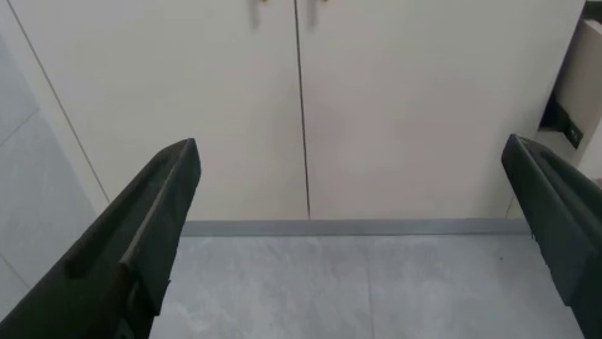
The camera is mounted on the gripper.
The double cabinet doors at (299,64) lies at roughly 64.2 centimetres from the camera.
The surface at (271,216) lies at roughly 87.7 centimetres from the camera.
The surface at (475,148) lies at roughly 73.1 centimetres from the camera.
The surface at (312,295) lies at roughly 87.5 centimetres from the camera.
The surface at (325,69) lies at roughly 64.5 centimetres from the camera.
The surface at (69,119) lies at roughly 73.1 centimetres from the camera.
